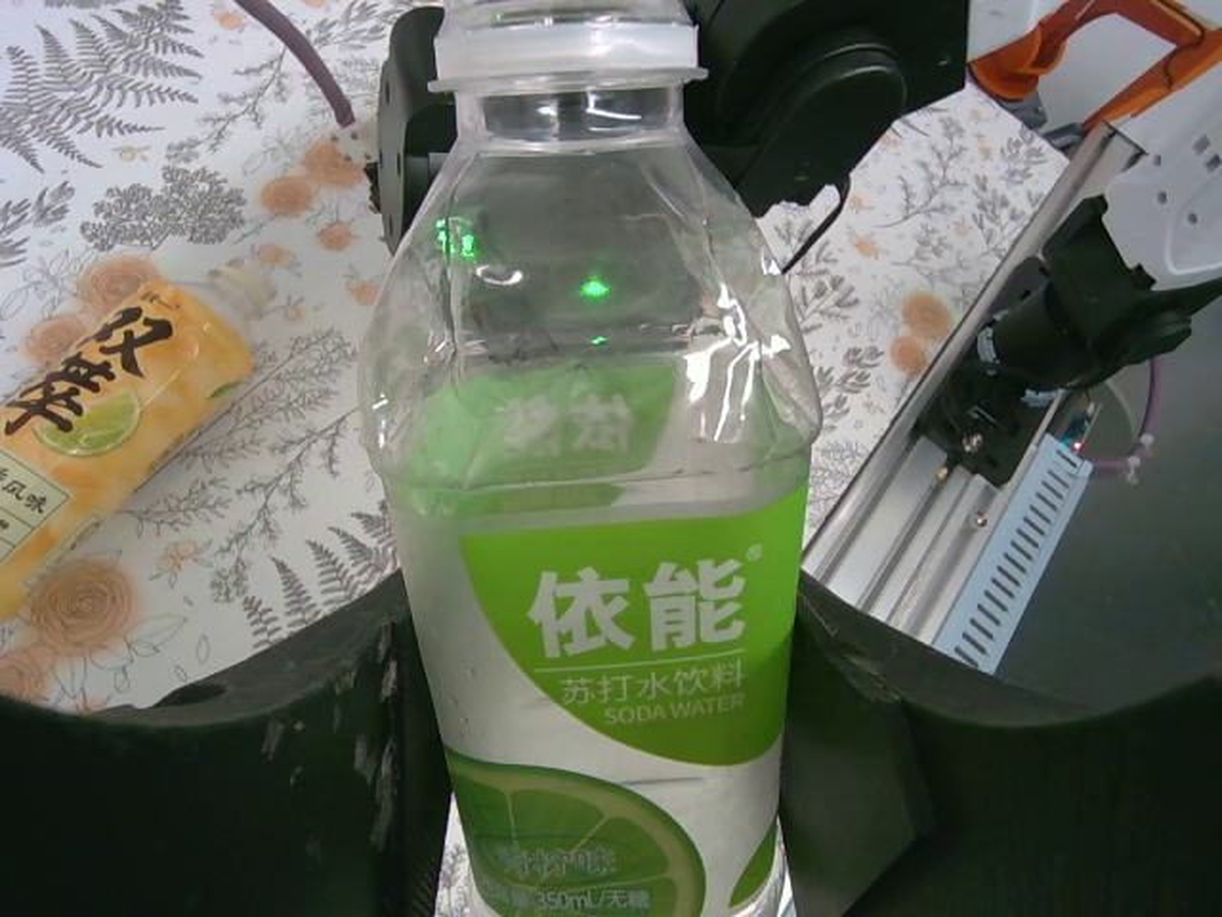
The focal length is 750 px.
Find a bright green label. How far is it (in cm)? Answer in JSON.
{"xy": [652, 625], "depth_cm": 9.0}
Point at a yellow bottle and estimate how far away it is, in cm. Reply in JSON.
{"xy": [90, 428], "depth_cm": 31.5}
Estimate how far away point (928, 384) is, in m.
0.508
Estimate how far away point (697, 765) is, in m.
0.100
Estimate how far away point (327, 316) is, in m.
0.424
